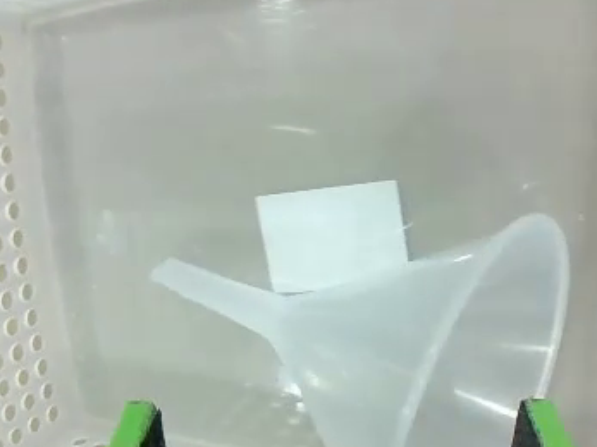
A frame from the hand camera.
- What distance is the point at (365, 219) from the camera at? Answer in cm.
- ~21 cm
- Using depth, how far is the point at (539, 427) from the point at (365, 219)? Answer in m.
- ~0.10 m
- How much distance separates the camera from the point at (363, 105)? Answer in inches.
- ~8 in
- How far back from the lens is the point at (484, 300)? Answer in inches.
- ~7 in
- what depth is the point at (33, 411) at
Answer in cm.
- ~26 cm
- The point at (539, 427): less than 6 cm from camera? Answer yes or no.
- no
